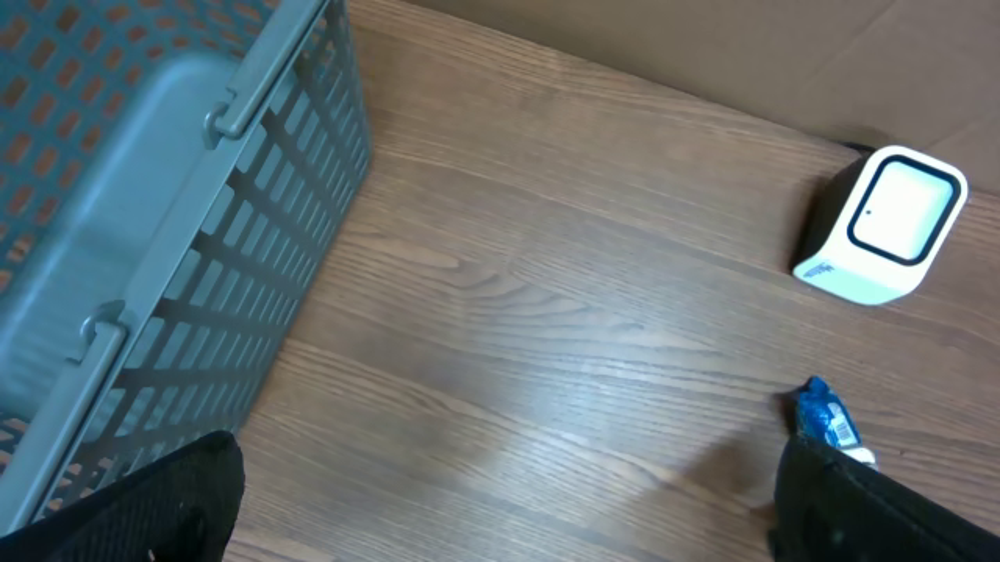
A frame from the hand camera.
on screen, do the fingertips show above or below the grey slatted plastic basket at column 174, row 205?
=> below
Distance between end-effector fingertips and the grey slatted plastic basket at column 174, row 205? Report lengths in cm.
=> 19.3
